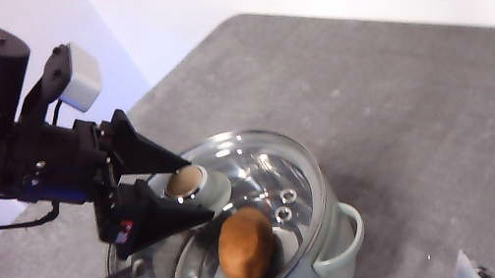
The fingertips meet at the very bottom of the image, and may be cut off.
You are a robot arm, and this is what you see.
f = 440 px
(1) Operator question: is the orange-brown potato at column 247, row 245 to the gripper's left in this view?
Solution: Yes.
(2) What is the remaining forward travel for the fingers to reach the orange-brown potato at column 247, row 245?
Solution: About 0.288 meters along the axis.
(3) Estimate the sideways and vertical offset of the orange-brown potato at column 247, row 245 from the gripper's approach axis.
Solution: You'd move 0.059 meters to the left and 0.147 meters down.
